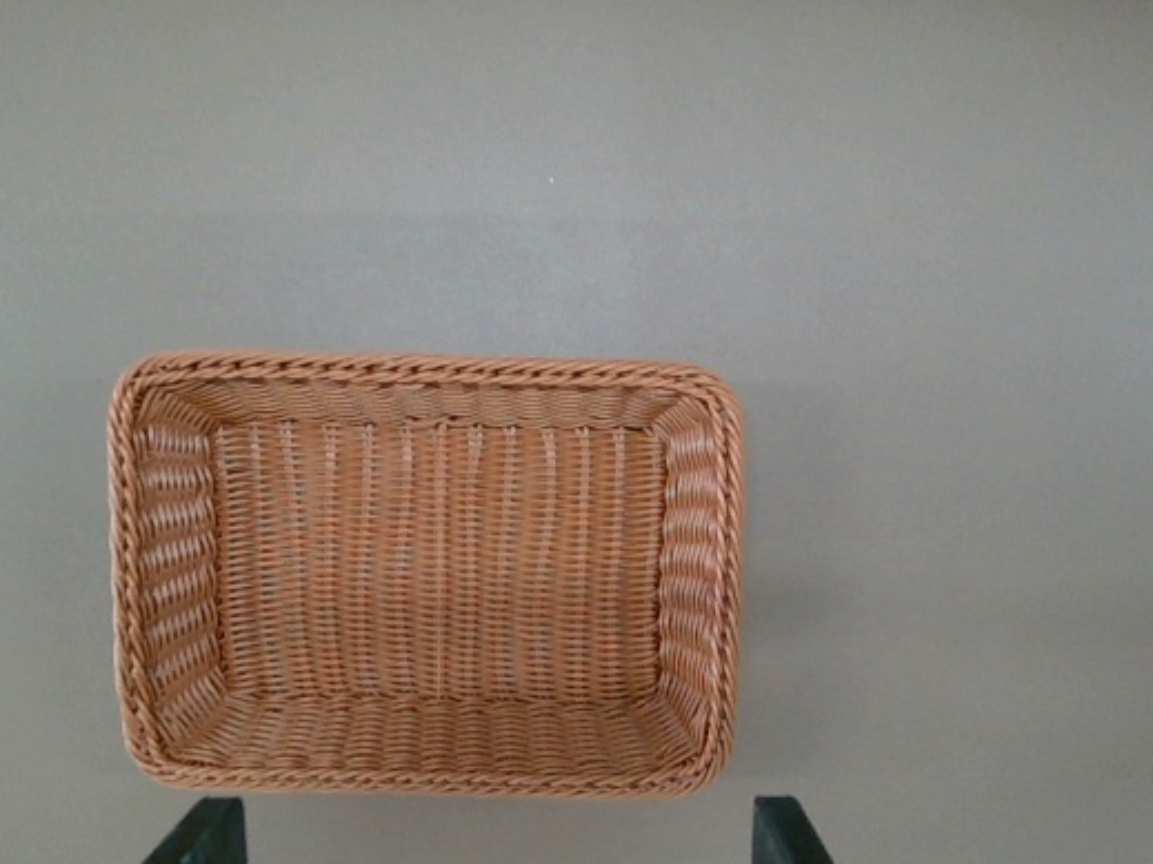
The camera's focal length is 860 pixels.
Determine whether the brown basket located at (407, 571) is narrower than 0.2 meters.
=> Nope
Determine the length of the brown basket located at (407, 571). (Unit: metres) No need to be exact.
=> 0.34
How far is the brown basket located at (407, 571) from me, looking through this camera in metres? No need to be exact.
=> 0.53
